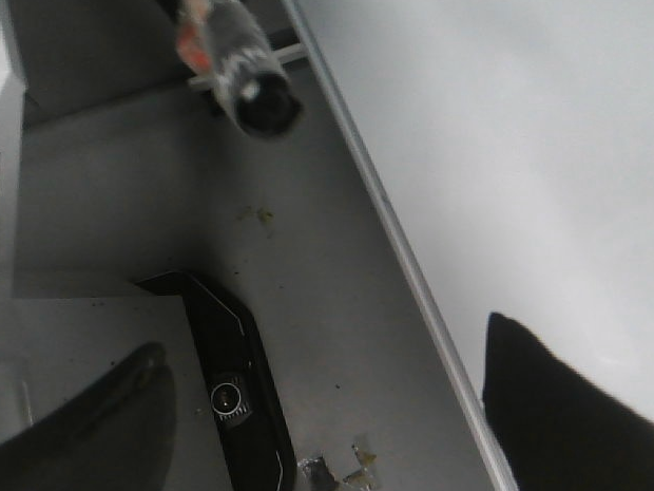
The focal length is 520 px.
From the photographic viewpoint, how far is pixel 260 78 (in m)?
0.131

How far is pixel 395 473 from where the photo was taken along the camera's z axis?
3.151ft

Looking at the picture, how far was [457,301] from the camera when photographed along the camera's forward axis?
0.373m

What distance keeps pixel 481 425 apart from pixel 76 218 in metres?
0.974

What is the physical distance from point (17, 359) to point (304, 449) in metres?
0.620

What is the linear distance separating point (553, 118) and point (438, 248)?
0.121 metres

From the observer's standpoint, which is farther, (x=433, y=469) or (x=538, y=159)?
(x=433, y=469)

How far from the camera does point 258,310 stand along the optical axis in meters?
1.030

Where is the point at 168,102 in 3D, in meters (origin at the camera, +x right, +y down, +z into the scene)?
(-0.355, -0.319, 1.159)

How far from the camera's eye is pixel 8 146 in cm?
40.2

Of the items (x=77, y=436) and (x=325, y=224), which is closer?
(x=77, y=436)

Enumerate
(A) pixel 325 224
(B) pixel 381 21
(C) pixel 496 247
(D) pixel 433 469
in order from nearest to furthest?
(C) pixel 496 247
(B) pixel 381 21
(D) pixel 433 469
(A) pixel 325 224

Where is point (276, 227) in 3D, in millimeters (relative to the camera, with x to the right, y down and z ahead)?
(-104, -37, 1077)

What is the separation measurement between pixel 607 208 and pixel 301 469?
2.708 ft

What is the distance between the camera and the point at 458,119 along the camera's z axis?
1.157 ft

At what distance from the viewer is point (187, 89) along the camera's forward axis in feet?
3.830

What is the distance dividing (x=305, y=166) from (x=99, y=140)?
45.7 cm

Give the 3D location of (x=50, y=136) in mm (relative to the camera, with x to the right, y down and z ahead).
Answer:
(-609, -239, 1143)

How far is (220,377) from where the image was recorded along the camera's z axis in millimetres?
891

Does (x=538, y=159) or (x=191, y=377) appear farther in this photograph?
(x=191, y=377)

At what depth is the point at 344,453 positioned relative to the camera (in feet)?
3.177

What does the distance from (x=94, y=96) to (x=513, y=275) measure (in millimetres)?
1075

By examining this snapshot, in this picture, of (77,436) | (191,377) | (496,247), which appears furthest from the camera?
(191,377)
